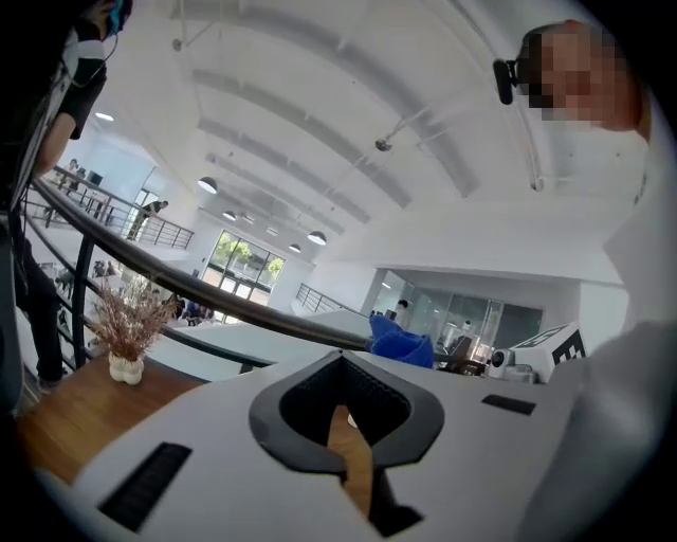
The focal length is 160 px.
From the lens, pixel [391, 158] is about 232cm away.
From the lens, pixel [458, 156] is about 163cm away.
The distance from pixel [458, 156] to pixel [391, 158] is 108cm.
Pixel [435, 191] has a depth from the camera of 250cm.
The depth of pixel [291, 198] is 467cm.
The distance from the camera to pixel [463, 345] is 145cm.
Going straight from pixel [435, 191] to pixel [365, 160] covers 142cm.
The image puts pixel [307, 130] at a depth of 224cm.
